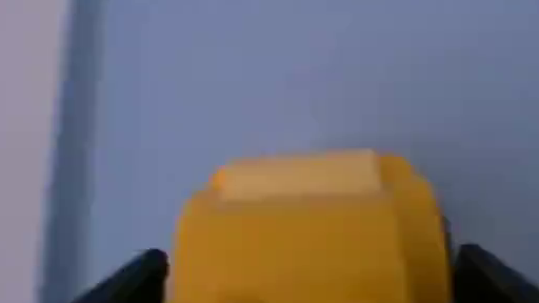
For a student exercise: find the displacement, in the gripper frame, from the fingertips to the yellow block build @ (298, 242). Report lengths in m.
Answer: left by 0.003 metres, then up by 0.022 metres, then back by 0.015 metres
